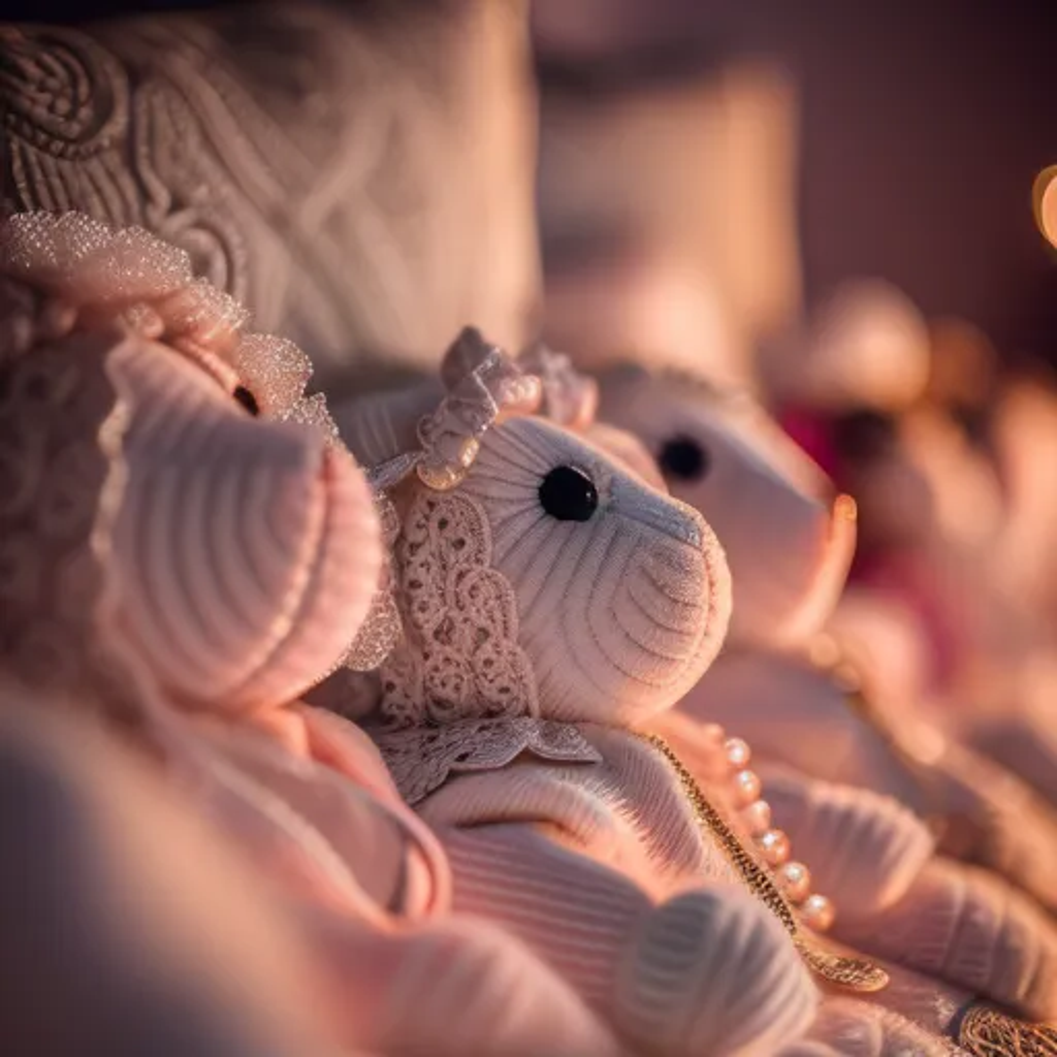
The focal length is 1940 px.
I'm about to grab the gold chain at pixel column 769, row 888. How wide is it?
0.4 centimeters
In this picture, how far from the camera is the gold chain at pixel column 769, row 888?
39.1 centimeters
